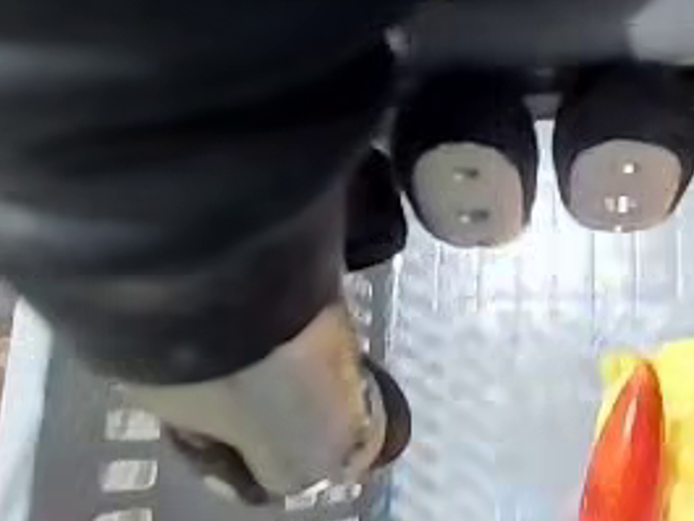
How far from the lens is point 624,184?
0.088m

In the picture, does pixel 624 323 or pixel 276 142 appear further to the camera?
pixel 624 323

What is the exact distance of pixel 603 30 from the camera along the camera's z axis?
80 mm

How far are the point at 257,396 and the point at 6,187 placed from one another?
3.0cm

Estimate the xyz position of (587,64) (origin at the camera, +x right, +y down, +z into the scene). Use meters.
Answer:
(0.026, -0.022, 0.084)

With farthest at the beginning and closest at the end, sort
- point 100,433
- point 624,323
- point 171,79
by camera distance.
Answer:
point 624,323
point 100,433
point 171,79

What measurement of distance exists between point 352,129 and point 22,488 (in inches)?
6.44

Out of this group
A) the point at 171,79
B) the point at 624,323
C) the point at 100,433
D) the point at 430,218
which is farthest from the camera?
the point at 624,323

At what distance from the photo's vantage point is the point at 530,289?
0.353 meters

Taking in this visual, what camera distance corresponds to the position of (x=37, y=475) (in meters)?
0.197

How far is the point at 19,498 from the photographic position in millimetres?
195

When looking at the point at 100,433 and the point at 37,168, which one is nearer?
the point at 37,168

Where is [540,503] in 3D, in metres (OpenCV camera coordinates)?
(0.084, 0.106, 0.333)

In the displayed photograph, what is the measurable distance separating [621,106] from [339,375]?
1.64 inches

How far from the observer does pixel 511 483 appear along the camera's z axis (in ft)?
1.116

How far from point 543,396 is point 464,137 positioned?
0.894ft

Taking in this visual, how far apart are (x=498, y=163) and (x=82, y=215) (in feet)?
0.160

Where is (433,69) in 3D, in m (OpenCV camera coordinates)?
(0.010, -0.022, 0.090)

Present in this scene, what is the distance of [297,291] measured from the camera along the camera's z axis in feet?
0.230

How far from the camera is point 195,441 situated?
0.086 m

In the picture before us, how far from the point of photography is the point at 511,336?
0.353m

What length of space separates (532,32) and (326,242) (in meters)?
0.035

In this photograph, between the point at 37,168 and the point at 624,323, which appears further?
the point at 624,323
